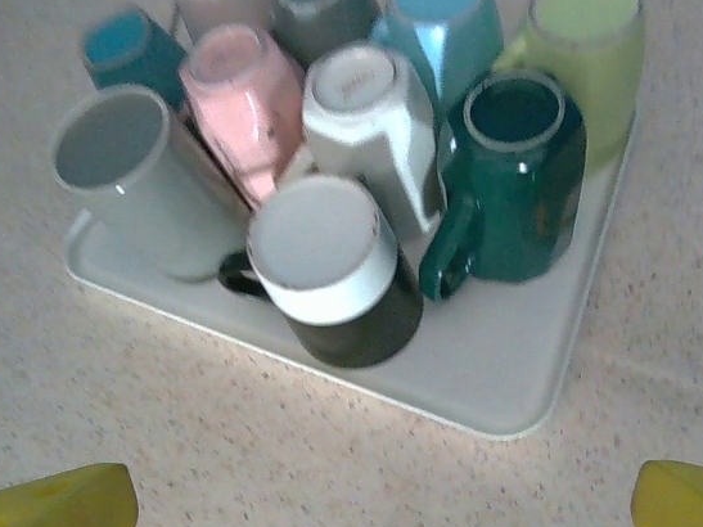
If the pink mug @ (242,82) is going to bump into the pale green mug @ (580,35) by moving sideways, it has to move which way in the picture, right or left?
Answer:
right
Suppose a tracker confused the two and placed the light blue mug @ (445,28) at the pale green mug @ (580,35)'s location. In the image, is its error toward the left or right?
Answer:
right
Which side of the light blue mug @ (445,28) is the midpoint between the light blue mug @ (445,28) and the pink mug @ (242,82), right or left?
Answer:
left
